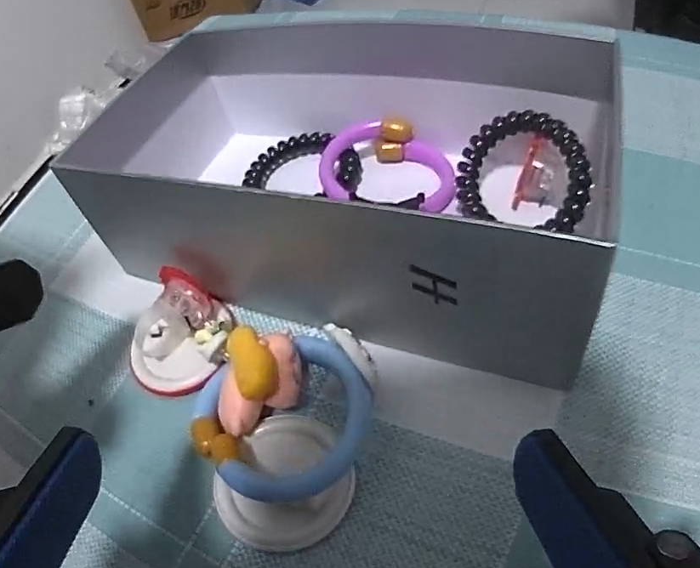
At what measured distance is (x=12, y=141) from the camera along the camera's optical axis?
906 mm

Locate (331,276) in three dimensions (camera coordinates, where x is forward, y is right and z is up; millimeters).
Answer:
(146, -5, 2)

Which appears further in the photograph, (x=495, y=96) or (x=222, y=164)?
(x=222, y=164)

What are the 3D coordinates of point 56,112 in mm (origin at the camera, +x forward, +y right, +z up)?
(984, -641, 382)

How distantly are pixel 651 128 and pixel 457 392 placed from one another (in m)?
0.157

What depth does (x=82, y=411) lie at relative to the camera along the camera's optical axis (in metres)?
0.172

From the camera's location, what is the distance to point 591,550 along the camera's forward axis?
7.2cm

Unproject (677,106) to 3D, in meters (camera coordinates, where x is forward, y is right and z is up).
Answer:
(0.211, 0.162, 0.086)

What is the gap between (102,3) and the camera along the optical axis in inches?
39.03

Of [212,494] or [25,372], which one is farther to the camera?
[25,372]

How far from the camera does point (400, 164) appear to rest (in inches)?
8.53

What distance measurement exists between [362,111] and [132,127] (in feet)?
0.319

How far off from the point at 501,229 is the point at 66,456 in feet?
0.322

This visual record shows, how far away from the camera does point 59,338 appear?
19.5cm

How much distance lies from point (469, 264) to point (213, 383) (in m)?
0.092

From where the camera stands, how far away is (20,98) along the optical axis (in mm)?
892

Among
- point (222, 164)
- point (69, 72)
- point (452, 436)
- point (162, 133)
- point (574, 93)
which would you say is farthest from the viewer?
point (69, 72)

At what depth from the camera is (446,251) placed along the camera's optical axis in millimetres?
118

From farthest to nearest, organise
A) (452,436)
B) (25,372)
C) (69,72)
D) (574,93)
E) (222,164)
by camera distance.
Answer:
(69,72) > (222,164) > (25,372) > (574,93) > (452,436)

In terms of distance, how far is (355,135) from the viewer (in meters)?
0.208

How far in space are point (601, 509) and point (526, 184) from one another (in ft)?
0.431

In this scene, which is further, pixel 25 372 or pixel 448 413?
pixel 25 372

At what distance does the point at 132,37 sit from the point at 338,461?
1.284 metres
